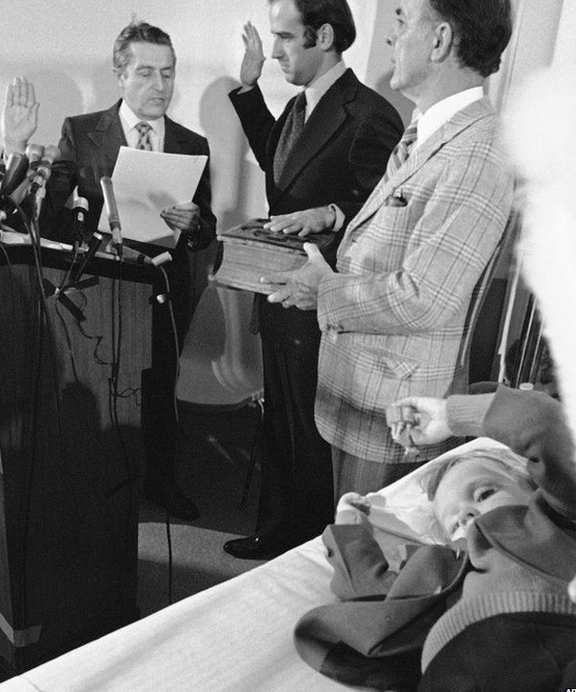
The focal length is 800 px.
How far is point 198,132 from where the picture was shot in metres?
2.45

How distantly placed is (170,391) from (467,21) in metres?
1.43

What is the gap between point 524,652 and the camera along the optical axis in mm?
847

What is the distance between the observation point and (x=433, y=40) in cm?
157

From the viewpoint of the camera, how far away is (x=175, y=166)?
7.09 feet

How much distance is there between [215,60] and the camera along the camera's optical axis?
2.41m

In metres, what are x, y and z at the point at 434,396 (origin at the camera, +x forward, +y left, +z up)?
(1.65, -0.30, -0.10)

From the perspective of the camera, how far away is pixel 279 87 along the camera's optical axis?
8.48 ft

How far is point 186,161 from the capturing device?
219cm

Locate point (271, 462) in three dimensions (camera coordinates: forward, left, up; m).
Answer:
(2.45, 0.05, -0.36)

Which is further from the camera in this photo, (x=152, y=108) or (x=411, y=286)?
(x=152, y=108)

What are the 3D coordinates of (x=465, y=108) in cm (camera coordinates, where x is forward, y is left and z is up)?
(157, -35, 47)

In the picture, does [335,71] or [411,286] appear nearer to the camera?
[411,286]

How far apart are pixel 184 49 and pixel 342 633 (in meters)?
1.80

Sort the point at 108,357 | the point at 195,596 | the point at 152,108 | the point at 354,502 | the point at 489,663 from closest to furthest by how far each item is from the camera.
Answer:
the point at 489,663, the point at 195,596, the point at 354,502, the point at 108,357, the point at 152,108

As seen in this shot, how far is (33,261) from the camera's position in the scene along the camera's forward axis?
157 centimetres

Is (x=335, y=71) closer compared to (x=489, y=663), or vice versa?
(x=489, y=663)

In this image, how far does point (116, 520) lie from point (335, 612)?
980mm

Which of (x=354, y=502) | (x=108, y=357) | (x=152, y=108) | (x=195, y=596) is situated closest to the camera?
(x=195, y=596)

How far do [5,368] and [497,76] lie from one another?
2.10 m

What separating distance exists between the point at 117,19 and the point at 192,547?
1566 millimetres

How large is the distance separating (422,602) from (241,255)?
3.69 feet

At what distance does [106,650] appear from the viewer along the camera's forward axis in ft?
3.45
